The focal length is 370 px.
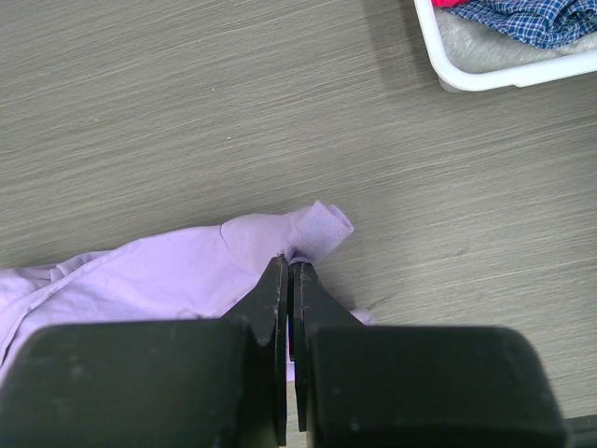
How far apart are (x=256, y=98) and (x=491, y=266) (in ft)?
1.053

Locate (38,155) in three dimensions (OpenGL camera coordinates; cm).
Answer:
(-33.1, 8.6, -45.8)

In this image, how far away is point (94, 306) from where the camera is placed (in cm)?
37.4

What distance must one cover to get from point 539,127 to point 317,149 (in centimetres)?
24.0

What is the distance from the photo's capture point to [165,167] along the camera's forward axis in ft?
1.431

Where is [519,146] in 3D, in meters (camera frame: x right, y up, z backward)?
(0.236, 0.083, -0.390)

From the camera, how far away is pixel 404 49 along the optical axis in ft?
1.347

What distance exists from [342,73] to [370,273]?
0.751ft

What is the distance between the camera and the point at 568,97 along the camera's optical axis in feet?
1.271

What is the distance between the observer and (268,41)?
0.431 meters

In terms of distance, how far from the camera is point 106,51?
45.5 centimetres

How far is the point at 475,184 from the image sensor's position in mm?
393

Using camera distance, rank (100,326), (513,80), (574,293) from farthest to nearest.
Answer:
(574,293), (513,80), (100,326)

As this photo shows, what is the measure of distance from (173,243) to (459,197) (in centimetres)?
30.5

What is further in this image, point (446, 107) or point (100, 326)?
point (446, 107)

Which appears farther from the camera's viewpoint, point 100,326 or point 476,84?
point 476,84

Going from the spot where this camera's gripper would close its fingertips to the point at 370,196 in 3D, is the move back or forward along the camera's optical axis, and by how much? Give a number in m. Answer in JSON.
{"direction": "forward", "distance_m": 0.256}

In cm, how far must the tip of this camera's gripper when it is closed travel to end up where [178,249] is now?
24.7

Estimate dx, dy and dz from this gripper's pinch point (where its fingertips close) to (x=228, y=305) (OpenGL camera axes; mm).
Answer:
(-68, -63, -211)

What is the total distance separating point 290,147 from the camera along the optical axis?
0.419 meters

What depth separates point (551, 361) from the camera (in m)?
0.373

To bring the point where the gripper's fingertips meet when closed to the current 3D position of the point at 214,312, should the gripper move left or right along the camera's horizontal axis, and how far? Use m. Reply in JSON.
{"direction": "left", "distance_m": 0.082}

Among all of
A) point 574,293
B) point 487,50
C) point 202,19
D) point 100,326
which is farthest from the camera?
point 202,19

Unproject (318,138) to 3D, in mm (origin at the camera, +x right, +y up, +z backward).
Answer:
(21, 97, -416)

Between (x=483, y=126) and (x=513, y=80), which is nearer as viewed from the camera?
(x=513, y=80)

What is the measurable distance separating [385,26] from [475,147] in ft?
0.563

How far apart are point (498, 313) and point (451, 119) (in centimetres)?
21.4
